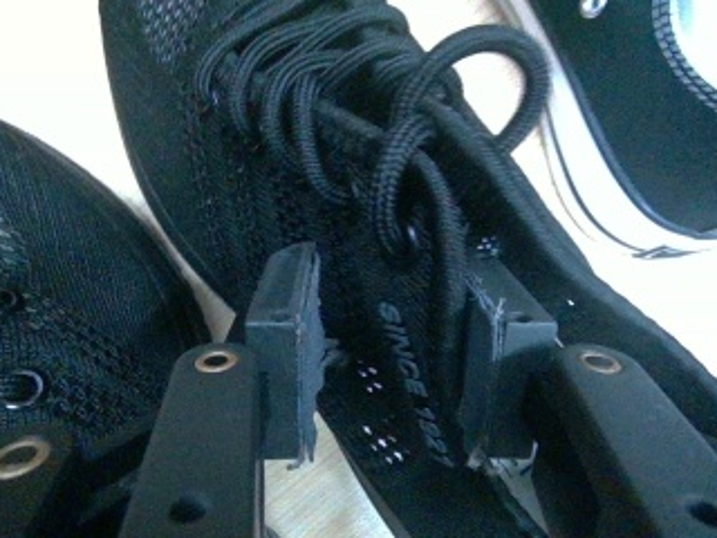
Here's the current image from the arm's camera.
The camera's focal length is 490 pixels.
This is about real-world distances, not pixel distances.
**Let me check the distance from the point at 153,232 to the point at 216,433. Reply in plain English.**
Estimated: 13.7 centimeters.

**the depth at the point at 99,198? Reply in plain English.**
Approximately 15.3 centimeters.

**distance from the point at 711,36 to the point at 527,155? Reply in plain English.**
It's about 6.8 centimeters.

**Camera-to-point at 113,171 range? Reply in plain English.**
I'd estimate 18.2 centimeters.

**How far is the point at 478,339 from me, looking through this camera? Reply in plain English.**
About 8.4 centimeters.

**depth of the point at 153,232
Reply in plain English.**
Roughly 17.8 centimeters.

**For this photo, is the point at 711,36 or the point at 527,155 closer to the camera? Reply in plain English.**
The point at 711,36 is the nearer one.

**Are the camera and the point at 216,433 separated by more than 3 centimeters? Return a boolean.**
True

